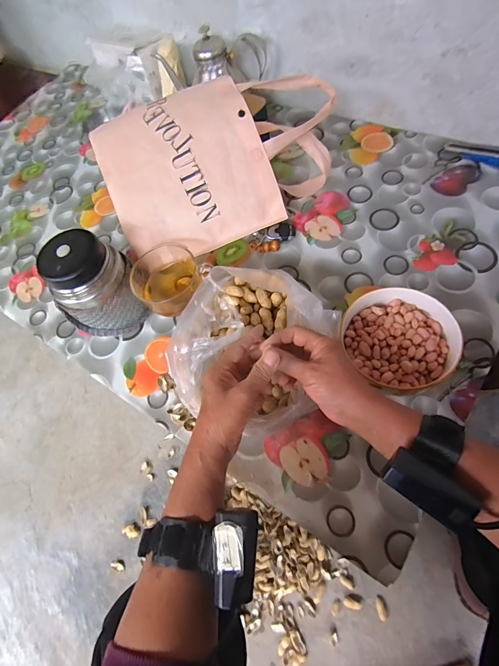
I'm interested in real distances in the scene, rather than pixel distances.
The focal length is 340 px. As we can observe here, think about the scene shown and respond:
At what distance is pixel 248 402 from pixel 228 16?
0.753 meters

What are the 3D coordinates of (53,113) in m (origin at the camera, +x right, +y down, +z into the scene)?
(-0.505, -0.566, 0.882)

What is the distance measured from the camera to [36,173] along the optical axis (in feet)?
2.602

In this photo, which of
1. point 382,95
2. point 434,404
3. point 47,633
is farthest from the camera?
point 47,633

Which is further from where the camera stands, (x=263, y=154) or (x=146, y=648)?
(x=263, y=154)

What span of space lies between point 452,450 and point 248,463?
240mm

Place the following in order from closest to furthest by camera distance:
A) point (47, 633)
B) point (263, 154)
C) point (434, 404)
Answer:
point (434, 404) < point (263, 154) < point (47, 633)

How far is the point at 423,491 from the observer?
27.8 centimetres

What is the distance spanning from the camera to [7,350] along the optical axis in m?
1.086

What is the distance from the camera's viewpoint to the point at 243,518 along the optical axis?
289 mm

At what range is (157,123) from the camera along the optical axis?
1.791ft

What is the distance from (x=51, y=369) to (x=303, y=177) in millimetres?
851

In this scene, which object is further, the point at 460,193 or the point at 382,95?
the point at 382,95

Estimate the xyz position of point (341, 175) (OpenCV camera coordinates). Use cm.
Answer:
(16.8, -28.8, 62.5)

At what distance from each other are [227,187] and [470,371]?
43.6cm

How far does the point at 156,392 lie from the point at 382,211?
470 mm

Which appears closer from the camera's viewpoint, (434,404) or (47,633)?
(434,404)

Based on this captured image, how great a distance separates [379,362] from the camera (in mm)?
421

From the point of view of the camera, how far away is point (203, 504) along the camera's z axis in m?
0.308

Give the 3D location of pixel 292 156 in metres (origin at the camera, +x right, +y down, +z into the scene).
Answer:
(0.084, -0.341, 0.660)

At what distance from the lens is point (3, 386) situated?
40.73 inches

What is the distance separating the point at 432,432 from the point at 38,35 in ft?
4.472

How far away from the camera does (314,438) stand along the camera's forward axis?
1.453 feet
